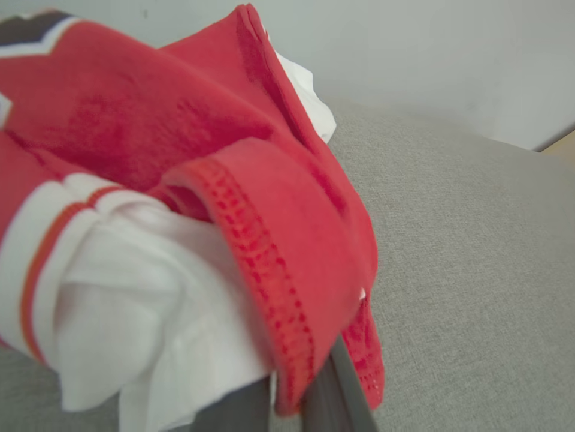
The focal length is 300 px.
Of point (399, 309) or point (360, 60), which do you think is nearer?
point (399, 309)

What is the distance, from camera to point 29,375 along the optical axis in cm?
10.7

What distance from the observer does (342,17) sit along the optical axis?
428 millimetres

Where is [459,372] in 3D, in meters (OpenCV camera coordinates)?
(0.096, 0.087, 0.153)

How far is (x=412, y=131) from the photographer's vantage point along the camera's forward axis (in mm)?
294

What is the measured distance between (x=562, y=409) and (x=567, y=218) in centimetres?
22.6

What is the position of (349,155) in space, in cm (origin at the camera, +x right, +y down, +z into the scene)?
(4.7, -4.6, 22.8)

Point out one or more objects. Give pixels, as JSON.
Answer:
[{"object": "jersey", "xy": [178, 179]}]

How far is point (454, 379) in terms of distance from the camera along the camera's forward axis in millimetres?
150

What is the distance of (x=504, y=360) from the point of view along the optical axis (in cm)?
16.6

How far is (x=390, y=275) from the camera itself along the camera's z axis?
0.564 feet

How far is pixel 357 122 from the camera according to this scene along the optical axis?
265 mm

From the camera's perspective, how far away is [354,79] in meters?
0.52

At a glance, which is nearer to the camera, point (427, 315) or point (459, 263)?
point (427, 315)

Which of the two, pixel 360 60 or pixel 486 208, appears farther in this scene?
pixel 360 60

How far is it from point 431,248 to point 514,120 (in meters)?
0.66

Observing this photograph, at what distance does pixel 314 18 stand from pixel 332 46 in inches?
2.15

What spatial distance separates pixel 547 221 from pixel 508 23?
1.238 ft
